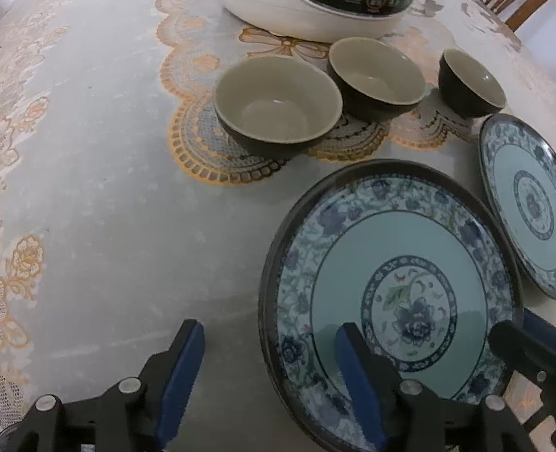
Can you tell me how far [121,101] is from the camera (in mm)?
161

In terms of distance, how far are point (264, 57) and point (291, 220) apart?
3.44 inches

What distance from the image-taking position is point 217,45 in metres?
0.187

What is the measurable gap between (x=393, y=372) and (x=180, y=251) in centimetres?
10.3

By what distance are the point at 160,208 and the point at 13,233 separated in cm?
9.9

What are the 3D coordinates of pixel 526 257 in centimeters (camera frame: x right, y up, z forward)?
(16.9, -1.7, 15.0)

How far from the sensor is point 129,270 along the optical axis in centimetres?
12.8

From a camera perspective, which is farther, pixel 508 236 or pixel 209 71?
pixel 209 71

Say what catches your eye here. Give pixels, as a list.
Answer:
- round lace-covered table (84, 161)

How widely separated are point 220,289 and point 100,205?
78mm

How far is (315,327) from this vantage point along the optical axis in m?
0.122

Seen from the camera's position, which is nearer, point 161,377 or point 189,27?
point 161,377

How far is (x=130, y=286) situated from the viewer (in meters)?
0.125

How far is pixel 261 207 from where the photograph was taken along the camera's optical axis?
146mm

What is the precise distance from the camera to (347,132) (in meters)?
0.168

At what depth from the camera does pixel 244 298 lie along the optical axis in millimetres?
130

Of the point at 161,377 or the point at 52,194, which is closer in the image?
the point at 161,377

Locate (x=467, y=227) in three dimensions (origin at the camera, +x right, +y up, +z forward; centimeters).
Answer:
(10.7, 0.1, 14.6)
